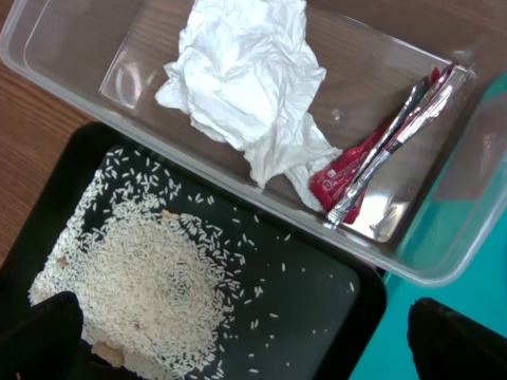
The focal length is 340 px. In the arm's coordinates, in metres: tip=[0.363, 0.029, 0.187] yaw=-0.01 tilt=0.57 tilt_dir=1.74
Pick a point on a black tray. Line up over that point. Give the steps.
Black tray: pixel (307, 296)
Where the gripper would land: (272, 254)
Gap right in the picture ≈ 0.028 m
Gap up in the picture ≈ -0.033 m
Picture right, in the arm's axes = (cos(yaw), sin(yaw)) = (cos(-0.01), sin(-0.01)) = (1.000, -0.010)
Picture up, in the arm's axes = (-sin(yaw), cos(yaw)) = (0.010, 1.000)
Move = gap right · picture right + gap up · picture up = 0.028 · (1.000, -0.010) + (-0.033) · (0.010, 1.000) = (0.028, -0.033) m
New position = tip + move = (0.363, 0.029) + (0.028, -0.033) = (0.391, -0.004) m
Distance to move = √(0.028² + (-0.033)²) = 0.043 m
Lined up to begin with (within 0.02 m)? 0.043 ≥ 0.02, so no
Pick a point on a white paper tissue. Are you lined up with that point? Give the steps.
White paper tissue: pixel (247, 74)
Where the gripper would land: (272, 254)
Gap right in the picture ≈ -0.017 m
Gap up in the picture ≈ 0.141 m
Picture right, in the arm's axes = (cos(yaw), sin(yaw)) = (cos(-0.01), sin(-0.01)) = (1.000, -0.010)
Picture up, in the arm's axes = (-sin(yaw), cos(yaw)) = (0.010, 1.000)
Move = gap right · picture right + gap up · picture up = -0.017 · (1.000, -0.010) + 0.141 · (0.010, 1.000) = (-0.016, 0.141) m
New position = tip + move = (0.363, 0.029) + (-0.016, 0.141) = (0.347, 0.170) m
Distance to move = √((-0.016)² + 0.141²) = 0.142 m
Lined up (within 0.02 m)? 0.142 ≥ 0.02, so no
